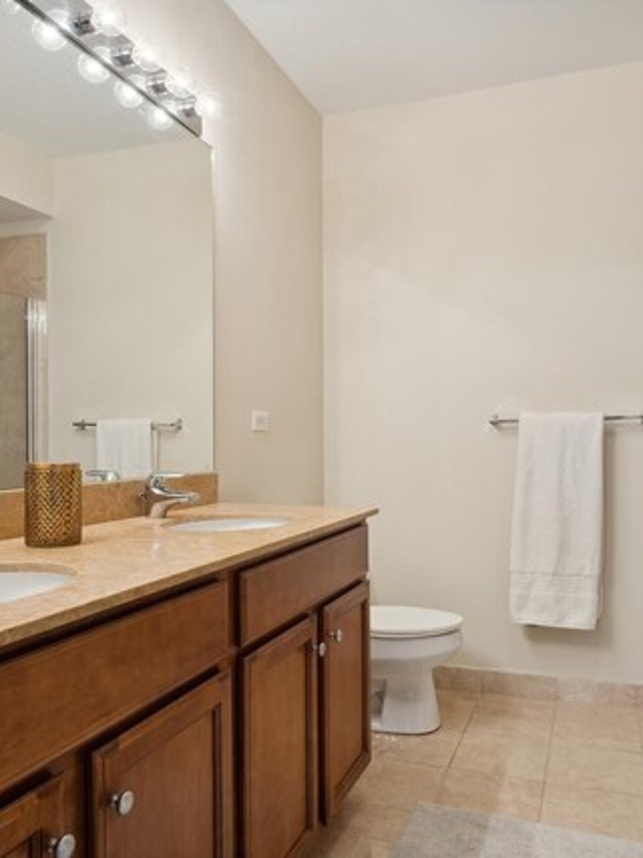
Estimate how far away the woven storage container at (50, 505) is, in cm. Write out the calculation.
Edge pixels: (53, 462), (53, 547)
Actual size ≈ 16.3 cm
Size in the image = 547 - 462 = 85 px
Focal length ≈ 680 px
Distance from the camera = focal length · actual size / size in the image = 680 · 16.3 / 85 = 130.4 cm
